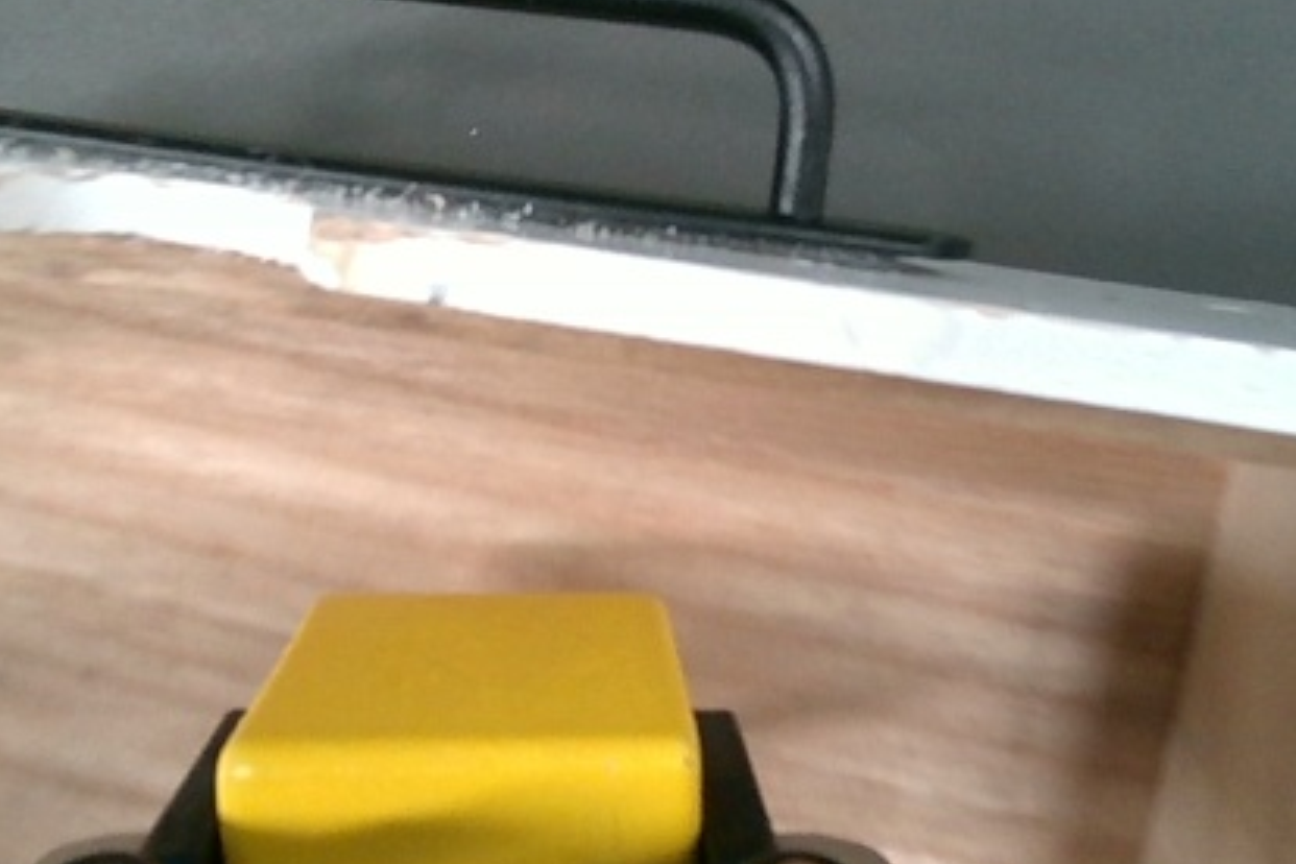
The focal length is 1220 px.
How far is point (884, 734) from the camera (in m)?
0.205
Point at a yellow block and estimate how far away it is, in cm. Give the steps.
Position in the image: (458, 777)
Opposite edges: (226, 851), (693, 851)
Size in the image = 693 - 226 = 467 px
True size ≈ 4.6 cm
Distance = focal length × true size / size in the image = 1220 × 4.6 / 467 = 12.0 cm
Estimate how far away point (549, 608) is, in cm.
16.2
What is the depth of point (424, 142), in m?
0.302
